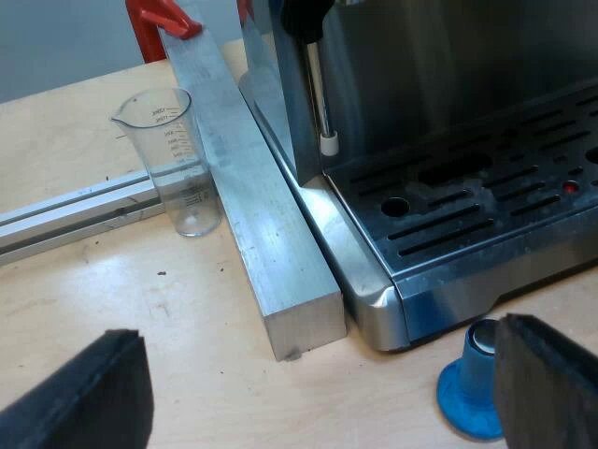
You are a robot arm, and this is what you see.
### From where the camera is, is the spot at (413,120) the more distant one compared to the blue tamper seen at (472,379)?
yes

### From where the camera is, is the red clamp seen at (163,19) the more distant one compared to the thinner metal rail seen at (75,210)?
yes

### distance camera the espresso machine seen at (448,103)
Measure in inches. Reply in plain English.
Relative to the camera, the espresso machine seen at (448,103) sits at a depth of 16.5 in.

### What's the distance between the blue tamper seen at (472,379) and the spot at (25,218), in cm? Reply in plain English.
Taking depth into account, the blue tamper seen at (472,379) and the spot at (25,218) are 37.5 cm apart.

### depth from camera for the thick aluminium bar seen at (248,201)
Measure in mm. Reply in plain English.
The thick aluminium bar seen at (248,201) is at a depth of 417 mm.

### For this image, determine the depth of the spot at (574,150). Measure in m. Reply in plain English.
From where the picture was taken, the spot at (574,150) is about 0.403 m away.

